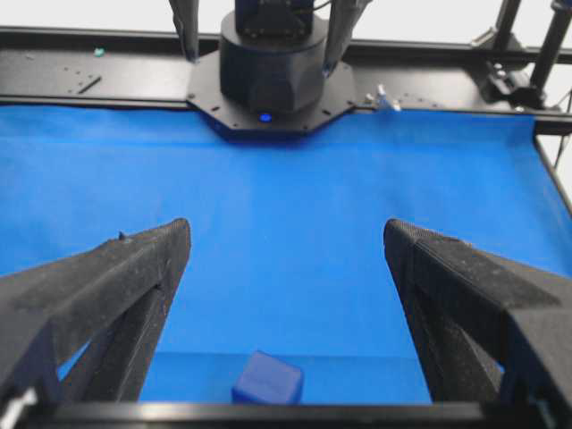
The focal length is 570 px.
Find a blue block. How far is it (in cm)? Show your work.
Pixel: (269, 380)
Edge pixels: (239, 376), (302, 379)
Apparent size = √((302 - 239)² + (379 - 376)²) = 63 px
Real size ≈ 4.2 cm
Depth = focal length · real size / apparent size = 570 · 4.2 / 63 = 38.0 cm
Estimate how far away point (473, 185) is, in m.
0.615
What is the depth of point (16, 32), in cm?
78.9
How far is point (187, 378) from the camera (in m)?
0.446
